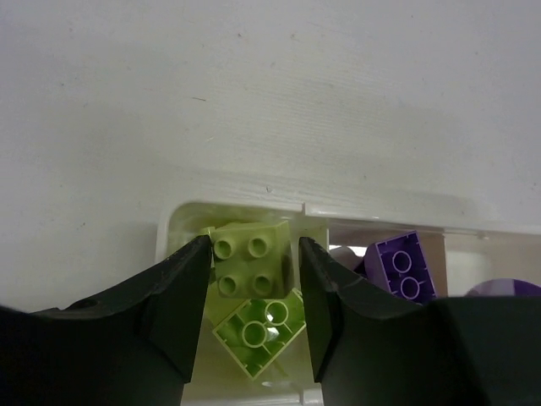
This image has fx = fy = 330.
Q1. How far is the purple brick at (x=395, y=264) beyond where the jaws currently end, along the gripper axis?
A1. about 0.019 metres

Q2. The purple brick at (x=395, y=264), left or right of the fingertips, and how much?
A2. right: 0.081 metres

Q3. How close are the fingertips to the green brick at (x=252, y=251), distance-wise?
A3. about 0.005 metres

